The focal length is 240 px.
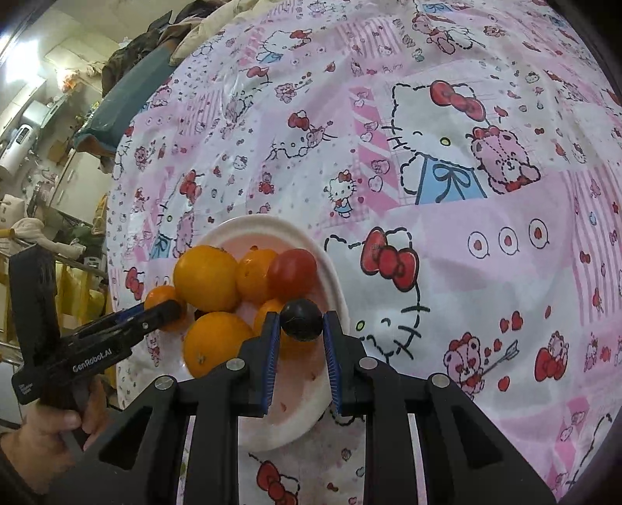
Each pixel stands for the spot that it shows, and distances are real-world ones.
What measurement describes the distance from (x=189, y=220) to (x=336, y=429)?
10.34 inches

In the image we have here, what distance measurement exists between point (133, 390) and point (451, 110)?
18.80 inches

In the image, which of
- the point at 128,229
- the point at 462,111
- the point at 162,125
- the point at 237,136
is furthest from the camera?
the point at 162,125

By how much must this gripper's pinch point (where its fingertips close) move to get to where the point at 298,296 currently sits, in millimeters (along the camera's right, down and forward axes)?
(-3, -13, 21)

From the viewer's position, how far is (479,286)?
4.31 inches

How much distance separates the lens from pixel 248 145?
0.242 metres

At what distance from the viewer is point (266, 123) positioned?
9.59 inches

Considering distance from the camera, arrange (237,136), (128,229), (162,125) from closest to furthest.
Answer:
(237,136) < (128,229) < (162,125)

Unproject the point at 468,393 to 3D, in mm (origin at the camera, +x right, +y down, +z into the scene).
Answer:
(103, 83, 103)

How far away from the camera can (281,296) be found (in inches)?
6.09

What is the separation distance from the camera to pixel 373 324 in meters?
0.139

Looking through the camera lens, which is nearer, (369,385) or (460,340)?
(369,385)

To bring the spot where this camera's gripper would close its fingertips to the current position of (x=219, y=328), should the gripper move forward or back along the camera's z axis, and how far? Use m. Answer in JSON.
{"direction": "forward", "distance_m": 0.028}

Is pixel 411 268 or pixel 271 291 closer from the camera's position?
pixel 411 268

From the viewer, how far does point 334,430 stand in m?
0.130

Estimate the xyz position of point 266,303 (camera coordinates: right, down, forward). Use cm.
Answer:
(-2.5, 3.1, 16.4)

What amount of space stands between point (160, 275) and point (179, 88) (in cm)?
40.1

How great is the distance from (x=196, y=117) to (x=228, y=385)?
427 mm

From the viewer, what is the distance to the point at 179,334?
0.223 metres

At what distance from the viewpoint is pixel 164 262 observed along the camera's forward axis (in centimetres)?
26.3

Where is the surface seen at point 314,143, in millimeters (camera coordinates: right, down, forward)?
(12, -108, 207)

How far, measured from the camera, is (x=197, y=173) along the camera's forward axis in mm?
289

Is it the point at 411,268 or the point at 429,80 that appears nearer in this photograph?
the point at 411,268

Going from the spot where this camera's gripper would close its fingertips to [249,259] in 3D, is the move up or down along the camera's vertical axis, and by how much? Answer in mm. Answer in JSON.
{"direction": "up", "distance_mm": 36}

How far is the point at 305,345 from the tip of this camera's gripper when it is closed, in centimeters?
2.9

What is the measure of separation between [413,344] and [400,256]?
54mm

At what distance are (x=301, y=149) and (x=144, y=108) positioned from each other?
0.411 m
